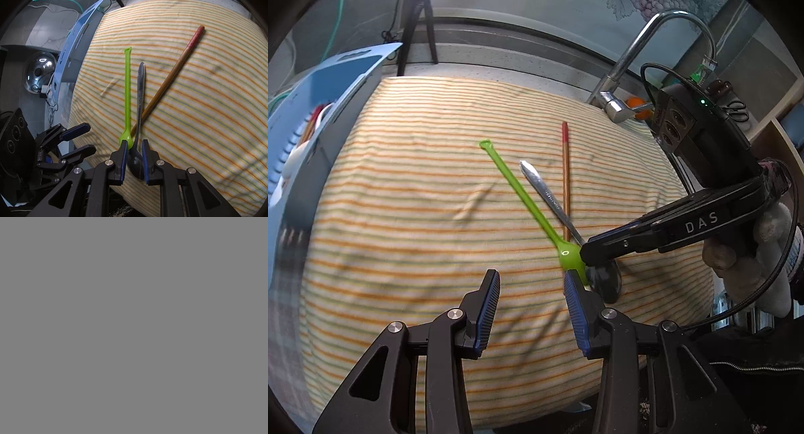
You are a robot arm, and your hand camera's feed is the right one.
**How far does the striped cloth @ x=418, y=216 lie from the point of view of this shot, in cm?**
14.7 cm.

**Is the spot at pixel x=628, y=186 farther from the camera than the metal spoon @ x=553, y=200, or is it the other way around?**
The spot at pixel x=628, y=186.

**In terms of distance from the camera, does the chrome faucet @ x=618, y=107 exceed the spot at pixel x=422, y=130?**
Yes.

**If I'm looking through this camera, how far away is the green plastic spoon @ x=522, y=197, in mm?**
187 mm.

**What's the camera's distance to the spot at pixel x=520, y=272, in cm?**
15.6 cm.

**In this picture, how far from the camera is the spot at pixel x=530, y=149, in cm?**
22.0 cm.

